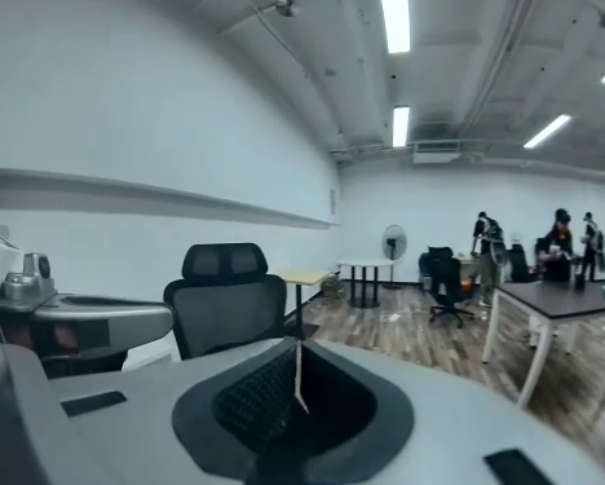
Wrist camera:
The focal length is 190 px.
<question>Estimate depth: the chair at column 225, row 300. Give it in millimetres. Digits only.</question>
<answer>745</answer>
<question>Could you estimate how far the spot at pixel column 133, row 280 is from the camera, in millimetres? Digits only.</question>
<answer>906</answer>
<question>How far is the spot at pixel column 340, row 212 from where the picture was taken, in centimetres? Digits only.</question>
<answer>461.8</answer>
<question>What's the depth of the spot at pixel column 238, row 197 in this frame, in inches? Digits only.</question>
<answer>61.0</answer>
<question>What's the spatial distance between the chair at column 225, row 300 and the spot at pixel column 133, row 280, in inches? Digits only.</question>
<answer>26.8</answer>
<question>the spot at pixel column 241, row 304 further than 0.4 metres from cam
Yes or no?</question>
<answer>yes</answer>
